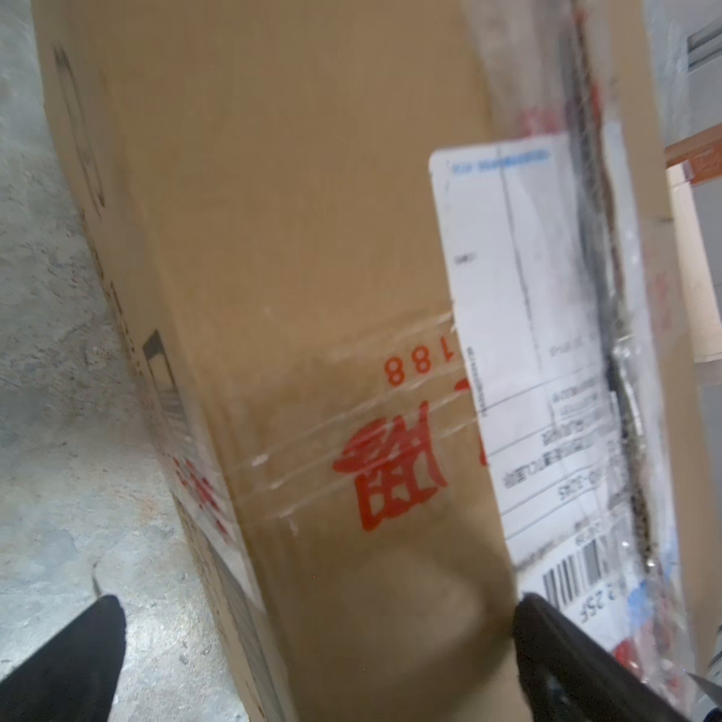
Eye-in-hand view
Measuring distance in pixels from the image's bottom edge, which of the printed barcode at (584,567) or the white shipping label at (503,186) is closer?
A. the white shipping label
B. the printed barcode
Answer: B.
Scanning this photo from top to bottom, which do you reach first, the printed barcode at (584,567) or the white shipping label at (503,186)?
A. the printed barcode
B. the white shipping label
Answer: B.
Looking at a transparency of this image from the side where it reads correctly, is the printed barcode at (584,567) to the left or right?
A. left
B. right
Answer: B.
